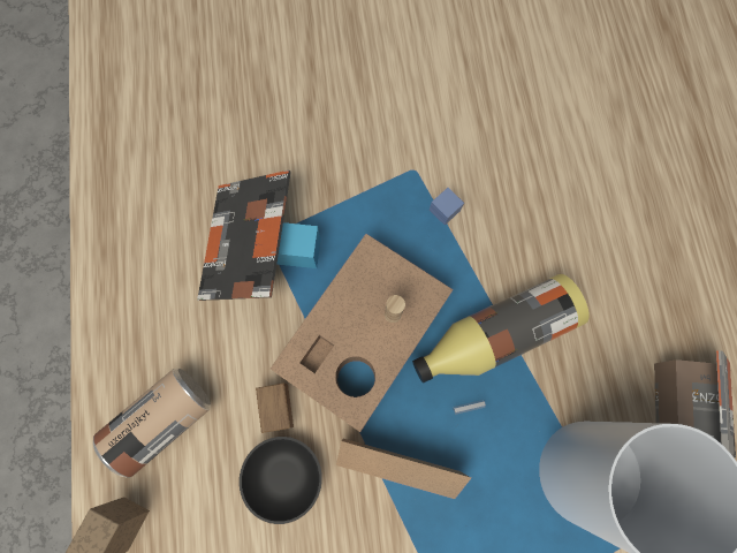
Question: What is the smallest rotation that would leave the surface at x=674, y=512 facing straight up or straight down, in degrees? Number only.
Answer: 90

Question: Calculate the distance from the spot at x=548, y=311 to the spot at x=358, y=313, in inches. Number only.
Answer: 8.9

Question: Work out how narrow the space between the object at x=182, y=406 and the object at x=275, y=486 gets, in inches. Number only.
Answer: 2.8

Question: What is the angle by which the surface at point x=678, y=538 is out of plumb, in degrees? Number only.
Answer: 0

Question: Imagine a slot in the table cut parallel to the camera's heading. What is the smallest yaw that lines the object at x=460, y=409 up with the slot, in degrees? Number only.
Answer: 75

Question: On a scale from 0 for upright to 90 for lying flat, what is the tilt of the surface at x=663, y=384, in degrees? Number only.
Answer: 0

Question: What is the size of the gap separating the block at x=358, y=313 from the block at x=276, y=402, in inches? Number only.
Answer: 0.2

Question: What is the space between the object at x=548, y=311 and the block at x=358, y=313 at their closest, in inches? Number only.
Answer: 0.2

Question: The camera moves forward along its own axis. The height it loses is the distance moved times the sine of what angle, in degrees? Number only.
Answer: 76

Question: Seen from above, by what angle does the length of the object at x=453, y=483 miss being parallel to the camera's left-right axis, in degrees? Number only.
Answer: 15

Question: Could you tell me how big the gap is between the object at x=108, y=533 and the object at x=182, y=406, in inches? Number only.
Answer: 1.1

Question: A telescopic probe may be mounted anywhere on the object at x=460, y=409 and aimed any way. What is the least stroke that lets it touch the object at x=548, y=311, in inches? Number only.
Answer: 1.4

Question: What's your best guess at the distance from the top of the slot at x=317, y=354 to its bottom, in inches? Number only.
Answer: 0.9

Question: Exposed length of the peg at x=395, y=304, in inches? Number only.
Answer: 2.5

